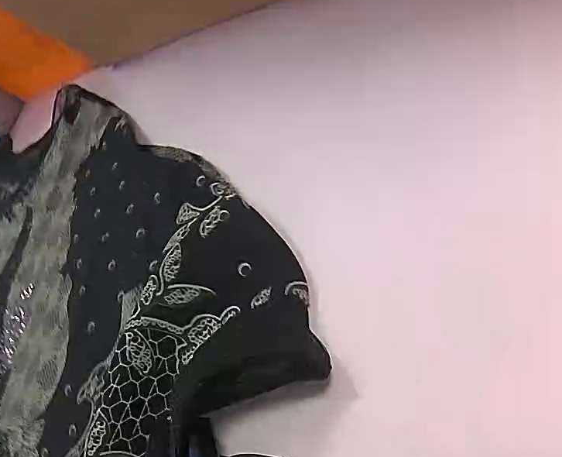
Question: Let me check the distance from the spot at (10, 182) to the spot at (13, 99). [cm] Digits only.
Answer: 15.6

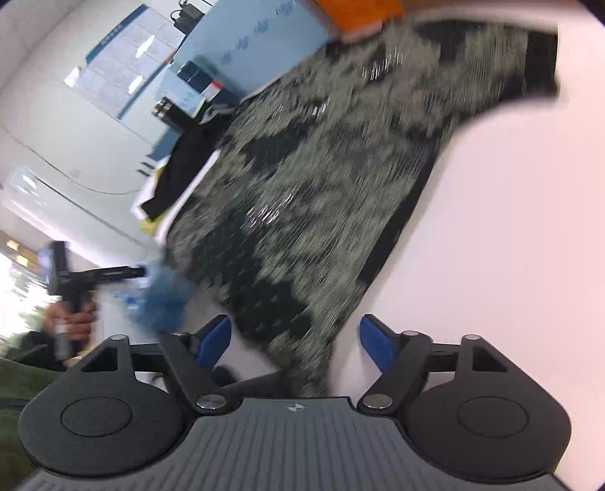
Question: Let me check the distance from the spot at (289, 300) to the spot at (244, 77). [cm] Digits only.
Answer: 75.9

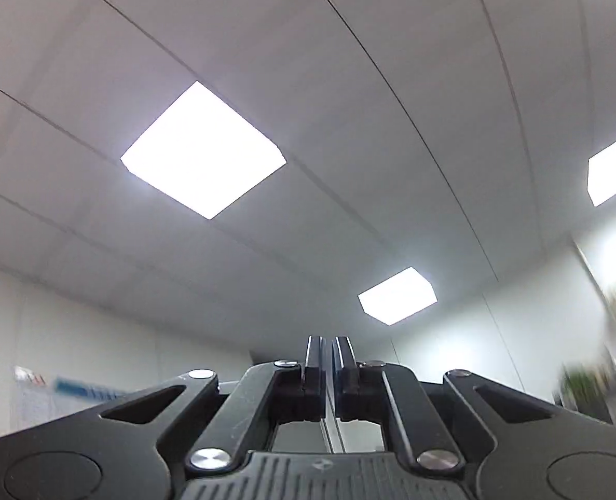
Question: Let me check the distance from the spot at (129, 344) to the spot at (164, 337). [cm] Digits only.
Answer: 43.9

